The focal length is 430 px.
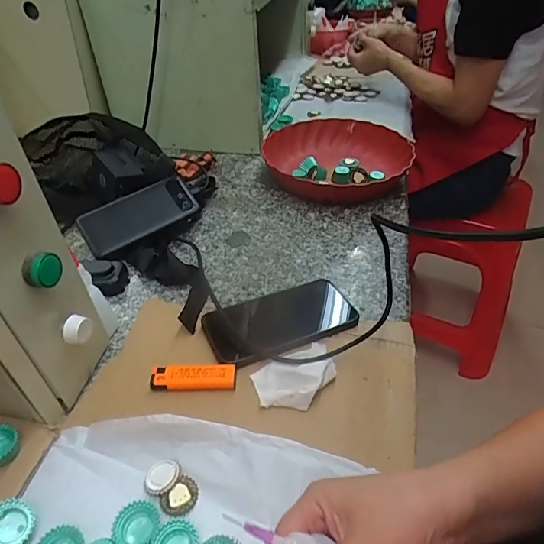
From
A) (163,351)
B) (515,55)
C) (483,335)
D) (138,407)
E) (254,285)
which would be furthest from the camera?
(483,335)

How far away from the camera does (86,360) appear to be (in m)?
0.429

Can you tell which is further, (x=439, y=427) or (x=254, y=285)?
(x=439, y=427)

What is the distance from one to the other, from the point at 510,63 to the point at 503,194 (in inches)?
15.00

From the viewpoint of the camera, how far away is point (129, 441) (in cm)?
35.9

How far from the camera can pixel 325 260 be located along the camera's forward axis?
567 millimetres

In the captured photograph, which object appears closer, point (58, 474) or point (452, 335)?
point (58, 474)

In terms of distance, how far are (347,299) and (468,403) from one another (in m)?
1.012

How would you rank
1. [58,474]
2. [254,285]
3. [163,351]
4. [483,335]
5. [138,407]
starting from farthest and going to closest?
[483,335] → [254,285] → [163,351] → [138,407] → [58,474]

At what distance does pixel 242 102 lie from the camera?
30.13 inches

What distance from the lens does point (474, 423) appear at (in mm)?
1285

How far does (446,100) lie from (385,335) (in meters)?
0.666

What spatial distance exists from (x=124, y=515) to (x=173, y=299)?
0.253m

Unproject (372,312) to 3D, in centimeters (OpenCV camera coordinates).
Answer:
(11.7, 4.7, 49.6)

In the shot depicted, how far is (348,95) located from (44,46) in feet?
2.186

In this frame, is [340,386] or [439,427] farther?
[439,427]

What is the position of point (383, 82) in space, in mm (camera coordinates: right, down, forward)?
(272, -462, 1043)

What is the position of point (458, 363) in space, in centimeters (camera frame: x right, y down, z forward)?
(57.5, 28.2, 131.9)

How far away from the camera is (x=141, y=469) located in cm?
34.6

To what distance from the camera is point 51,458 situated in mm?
355

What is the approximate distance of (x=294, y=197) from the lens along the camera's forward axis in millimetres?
684

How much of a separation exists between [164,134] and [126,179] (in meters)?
0.262

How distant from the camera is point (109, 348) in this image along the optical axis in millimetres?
463
